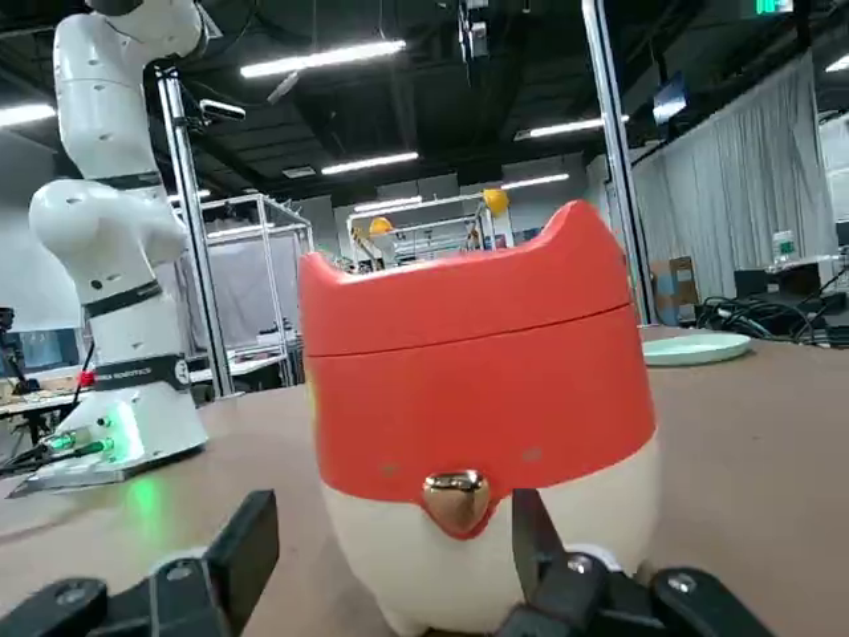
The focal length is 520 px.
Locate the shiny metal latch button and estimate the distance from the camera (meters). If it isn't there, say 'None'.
(457, 499), 0.191 meters
